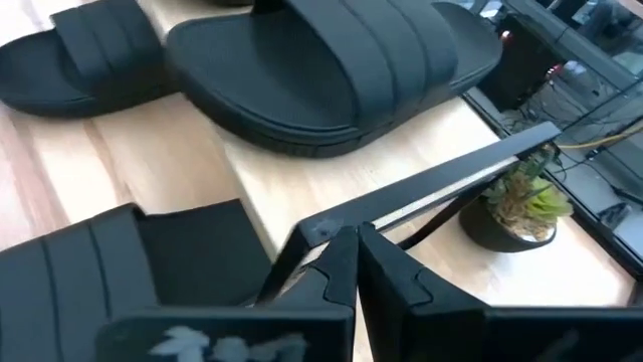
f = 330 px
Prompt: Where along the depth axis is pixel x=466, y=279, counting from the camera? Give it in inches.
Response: 13.7in

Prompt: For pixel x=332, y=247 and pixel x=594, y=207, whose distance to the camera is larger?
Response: pixel x=594, y=207

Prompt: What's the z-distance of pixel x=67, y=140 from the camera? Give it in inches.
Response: 11.1in

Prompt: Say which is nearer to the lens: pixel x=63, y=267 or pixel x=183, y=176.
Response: pixel x=63, y=267

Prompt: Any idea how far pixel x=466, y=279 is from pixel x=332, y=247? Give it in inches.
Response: 12.5in

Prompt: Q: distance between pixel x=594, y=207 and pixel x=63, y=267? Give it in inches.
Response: 26.3in

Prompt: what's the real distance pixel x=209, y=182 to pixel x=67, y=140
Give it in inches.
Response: 4.9in

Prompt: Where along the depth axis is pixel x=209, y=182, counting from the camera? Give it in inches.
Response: 12.1in

